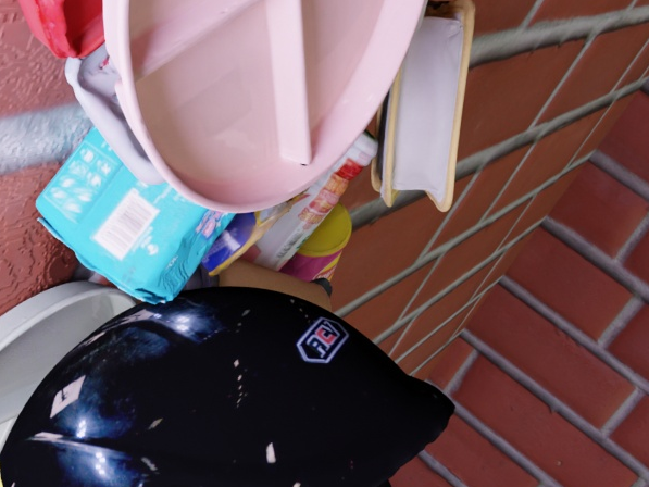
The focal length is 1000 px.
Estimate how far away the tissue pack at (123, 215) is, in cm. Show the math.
Opposite edges: (56, 172), (201, 263)
Actual span ~ 9.6 cm
Span in pixels = sqrt((201 - 56)**2 + (263 - 172)**2) = 171 px
Depth = focal length * actual span / span in pixels = 1000 * 9.6 / 171 = 56.1 cm
